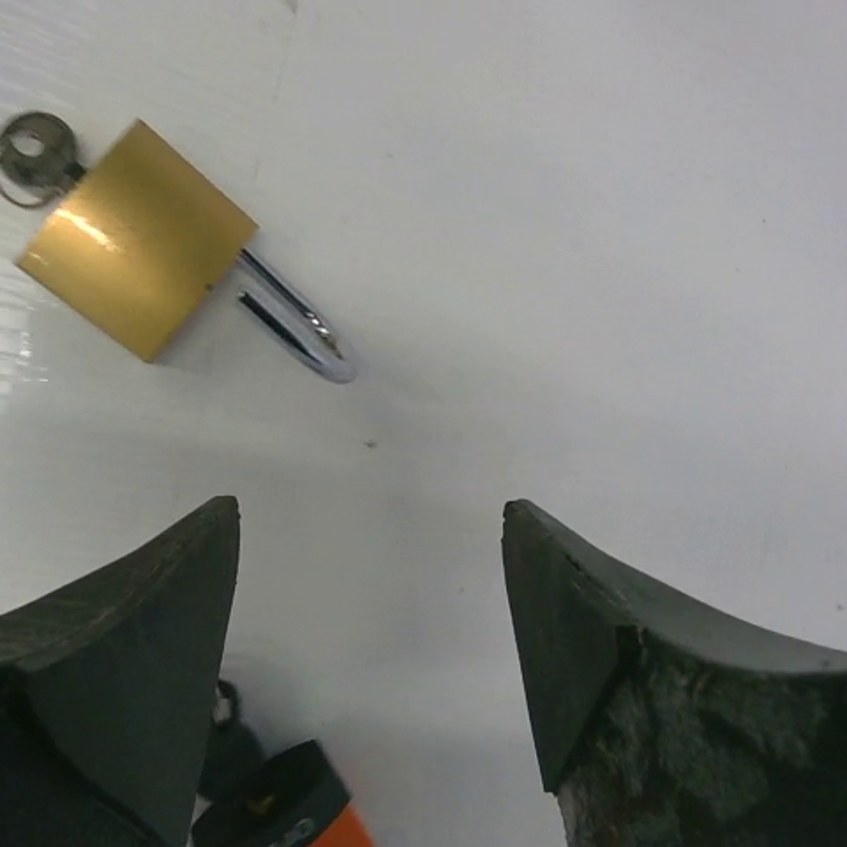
Question: Relative to my fingertips, how far to the side is the brass padlock (inches)? No need to be exact.
Answer: left by 2

